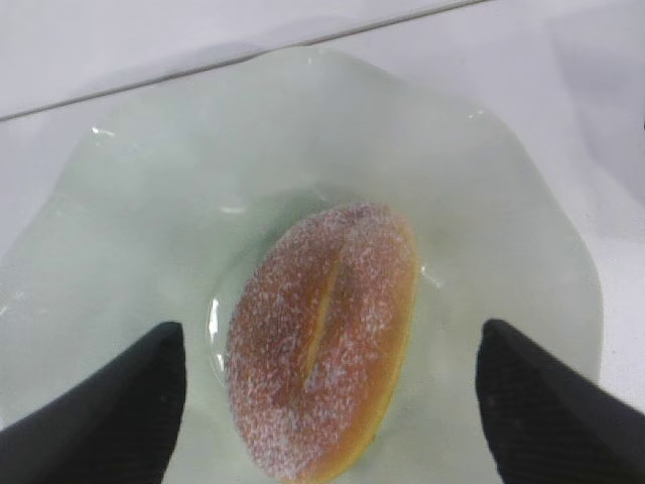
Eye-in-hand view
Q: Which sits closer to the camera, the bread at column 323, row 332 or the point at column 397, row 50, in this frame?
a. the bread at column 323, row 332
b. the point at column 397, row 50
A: a
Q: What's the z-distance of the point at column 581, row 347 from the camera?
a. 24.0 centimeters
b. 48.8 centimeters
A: a
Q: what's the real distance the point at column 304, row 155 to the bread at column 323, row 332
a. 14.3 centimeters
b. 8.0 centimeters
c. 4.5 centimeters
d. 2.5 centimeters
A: b
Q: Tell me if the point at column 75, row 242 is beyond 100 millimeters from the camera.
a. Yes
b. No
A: a
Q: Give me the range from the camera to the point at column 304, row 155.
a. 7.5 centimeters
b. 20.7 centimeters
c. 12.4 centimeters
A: b
